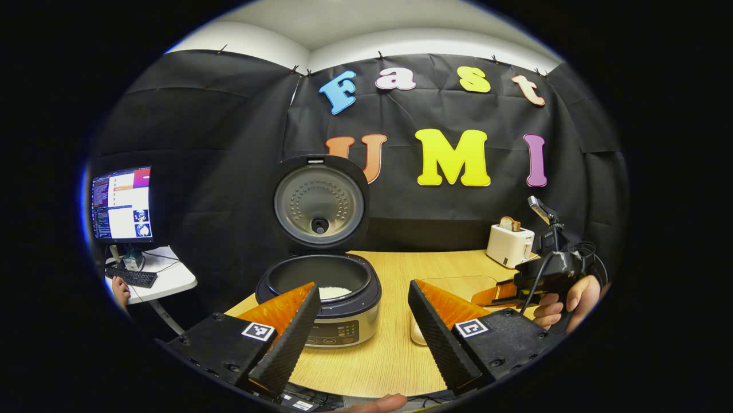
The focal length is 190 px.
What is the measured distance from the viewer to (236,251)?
2.504 feet

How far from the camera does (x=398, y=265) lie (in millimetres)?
675

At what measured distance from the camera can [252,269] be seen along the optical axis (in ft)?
2.75

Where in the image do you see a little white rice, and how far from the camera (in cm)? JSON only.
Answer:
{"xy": [334, 292], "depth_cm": 37.1}

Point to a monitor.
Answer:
(121, 203)

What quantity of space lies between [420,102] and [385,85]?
0.26m

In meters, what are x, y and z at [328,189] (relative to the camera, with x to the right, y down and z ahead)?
(-0.079, -0.046, 0.383)

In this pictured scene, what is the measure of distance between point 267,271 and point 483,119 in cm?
104.6

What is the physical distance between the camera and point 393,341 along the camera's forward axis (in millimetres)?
268

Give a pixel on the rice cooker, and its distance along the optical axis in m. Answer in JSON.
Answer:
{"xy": [343, 321], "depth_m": 0.202}

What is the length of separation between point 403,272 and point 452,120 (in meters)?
0.80

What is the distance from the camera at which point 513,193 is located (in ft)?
2.08

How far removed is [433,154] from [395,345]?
2.704ft

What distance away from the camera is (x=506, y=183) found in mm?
646

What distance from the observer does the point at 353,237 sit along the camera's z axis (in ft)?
1.38

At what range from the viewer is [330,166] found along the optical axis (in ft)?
1.15

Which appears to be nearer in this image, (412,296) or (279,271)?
(412,296)

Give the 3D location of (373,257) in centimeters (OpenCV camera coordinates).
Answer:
(3.2, 24.6, 76.9)

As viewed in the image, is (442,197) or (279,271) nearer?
(279,271)

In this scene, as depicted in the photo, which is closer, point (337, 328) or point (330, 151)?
point (337, 328)
